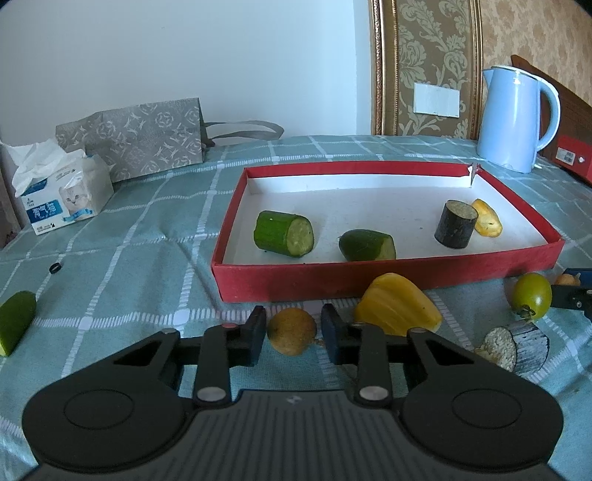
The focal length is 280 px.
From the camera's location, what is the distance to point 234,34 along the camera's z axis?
55.8 cm

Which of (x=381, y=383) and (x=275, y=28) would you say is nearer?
(x=381, y=383)

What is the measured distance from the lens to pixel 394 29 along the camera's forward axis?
1.702ft

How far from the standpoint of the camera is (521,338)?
0.10 metres

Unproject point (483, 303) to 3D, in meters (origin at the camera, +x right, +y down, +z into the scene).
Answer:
(0.144, 0.043, 0.171)

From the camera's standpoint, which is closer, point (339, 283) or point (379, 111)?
point (339, 283)

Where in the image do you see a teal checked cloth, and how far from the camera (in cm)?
(122, 259), 23.3 cm

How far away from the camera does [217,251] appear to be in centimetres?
18.4

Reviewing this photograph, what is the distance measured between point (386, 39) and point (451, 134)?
1.176 feet

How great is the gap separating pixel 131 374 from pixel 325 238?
20.4 cm

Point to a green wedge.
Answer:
[15,320]

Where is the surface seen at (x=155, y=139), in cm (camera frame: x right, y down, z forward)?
(-23.6, -18.4, 41.0)

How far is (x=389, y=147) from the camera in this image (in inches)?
20.35

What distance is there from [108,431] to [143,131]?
0.48 metres

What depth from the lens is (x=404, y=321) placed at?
14.0 centimetres

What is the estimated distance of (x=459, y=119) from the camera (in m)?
0.69

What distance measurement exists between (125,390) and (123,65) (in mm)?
833

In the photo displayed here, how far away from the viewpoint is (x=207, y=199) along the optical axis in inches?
13.03

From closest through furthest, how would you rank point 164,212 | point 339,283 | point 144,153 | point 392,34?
point 339,283
point 164,212
point 144,153
point 392,34
